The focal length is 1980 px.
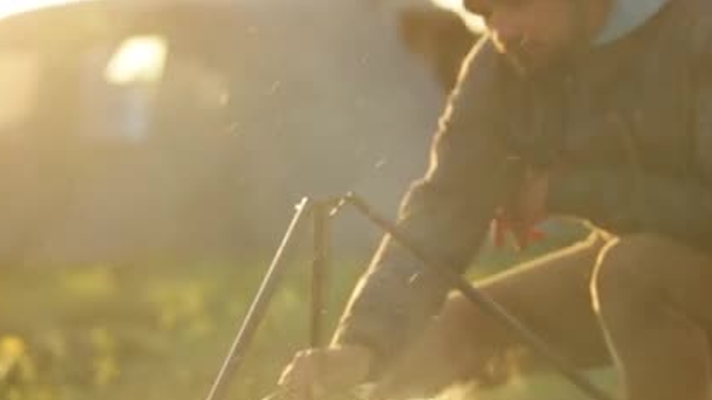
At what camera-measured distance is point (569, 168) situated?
3.61 m

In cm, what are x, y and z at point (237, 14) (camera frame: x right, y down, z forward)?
(-68, -106, 1133)

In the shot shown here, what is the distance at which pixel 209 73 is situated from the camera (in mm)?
11311

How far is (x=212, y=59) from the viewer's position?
11.3 metres

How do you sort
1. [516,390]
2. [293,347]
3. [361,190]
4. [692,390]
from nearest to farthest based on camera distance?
[692,390] < [516,390] < [293,347] < [361,190]

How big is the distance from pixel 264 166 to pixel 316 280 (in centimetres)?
825

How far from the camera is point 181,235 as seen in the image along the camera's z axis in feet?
37.4

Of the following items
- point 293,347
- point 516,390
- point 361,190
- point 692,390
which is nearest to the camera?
point 692,390

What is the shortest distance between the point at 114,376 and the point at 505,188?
3072 millimetres

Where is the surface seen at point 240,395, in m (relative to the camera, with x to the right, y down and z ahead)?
(-0.34, 0.58, 5.89)

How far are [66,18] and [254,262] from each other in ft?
7.28

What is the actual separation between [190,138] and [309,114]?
83 cm

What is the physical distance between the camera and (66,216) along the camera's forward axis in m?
11.5

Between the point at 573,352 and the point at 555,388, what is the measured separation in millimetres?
2041

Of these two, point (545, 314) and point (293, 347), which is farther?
point (293, 347)

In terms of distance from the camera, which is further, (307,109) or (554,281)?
(307,109)

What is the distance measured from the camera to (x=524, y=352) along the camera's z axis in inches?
251

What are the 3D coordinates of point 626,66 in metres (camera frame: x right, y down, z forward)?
(0.50, -0.25, 3.63)

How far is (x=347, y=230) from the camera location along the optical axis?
36.0 feet

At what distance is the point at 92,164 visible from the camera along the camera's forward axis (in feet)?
38.7

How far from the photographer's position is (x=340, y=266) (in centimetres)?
975

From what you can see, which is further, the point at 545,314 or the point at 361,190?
the point at 361,190

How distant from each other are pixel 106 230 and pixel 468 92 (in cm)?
778
